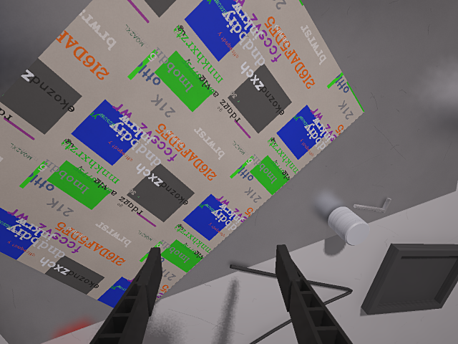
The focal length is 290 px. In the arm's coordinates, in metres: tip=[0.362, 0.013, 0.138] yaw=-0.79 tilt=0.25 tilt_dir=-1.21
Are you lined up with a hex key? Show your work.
Hex key: pixel (374, 208)
Where the gripper would land: (202, 212)
Gap right in the picture ≈ 0.164 m
Gap up in the picture ≈ -0.030 m
Picture right, in the arm's axes = (cos(yaw), sin(yaw)) = (cos(-0.79), sin(-0.79)) = (0.704, -0.710)
Picture up, in the arm's axes = (-sin(yaw), cos(yaw)) = (0.710, 0.704)
Move = gap right × picture right + gap up × picture up = 0.164 × (0.704, -0.710) + (-0.030) × (0.710, 0.704) = (0.094, -0.138) m
Target = tip + move = (0.362, 0.013) + (0.094, -0.138) = (0.456, -0.125) m
Length of the move = √(0.094² + (-0.138)²) = 0.167 m
Lined up (within 0.02 m)? 0.167 ≥ 0.02, so no
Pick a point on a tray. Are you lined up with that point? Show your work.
Tray: pixel (413, 279)
Where the gripper would land: (202, 212)
Gap right in the picture ≈ 0.245 m
Gap up in the picture ≈ -0.137 m
Picture right, in the arm's axes = (cos(yaw), sin(yaw)) = (cos(-0.79), sin(-0.79)) = (0.704, -0.710)
Picture up, in the arm's axes = (-sin(yaw), cos(yaw)) = (0.710, 0.704)
Move = gap right × picture right + gap up × picture up = 0.245 × (0.704, -0.710) + (-0.137) × (0.710, 0.704) = (0.075, -0.270) m
Target = tip + move = (0.362, 0.013) + (0.075, -0.270) = (0.437, -0.257) m
Length of the move = √(0.075² + (-0.270)²) = 0.280 m
Lined up (within 0.02 m)? 0.280 ≥ 0.02, so no
